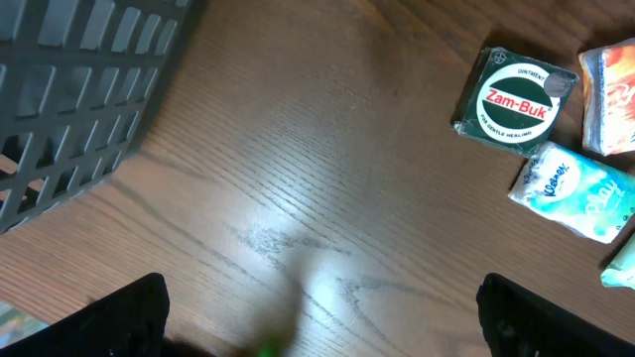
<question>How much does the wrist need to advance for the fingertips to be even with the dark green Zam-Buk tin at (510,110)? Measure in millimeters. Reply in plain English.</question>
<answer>The remaining forward travel before the fingers are even with the dark green Zam-Buk tin at (510,110) is 158 millimeters.</answer>
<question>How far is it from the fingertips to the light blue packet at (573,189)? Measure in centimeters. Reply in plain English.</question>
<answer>The light blue packet at (573,189) lies roughly 23.3 centimeters from the fingertips.</answer>
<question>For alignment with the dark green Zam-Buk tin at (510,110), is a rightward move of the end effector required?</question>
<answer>Yep</answer>
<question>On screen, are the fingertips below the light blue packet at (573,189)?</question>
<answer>Yep.</answer>
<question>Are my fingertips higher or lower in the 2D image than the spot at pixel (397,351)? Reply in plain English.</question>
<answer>The fingertips are higher in the 2D image.</answer>
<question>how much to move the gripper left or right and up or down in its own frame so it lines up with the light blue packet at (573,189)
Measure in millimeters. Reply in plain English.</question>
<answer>The sideways and vertical offset from the gripper's axis to the light blue packet at (573,189) is 186 millimeters to the right and 37 millimeters down.</answer>
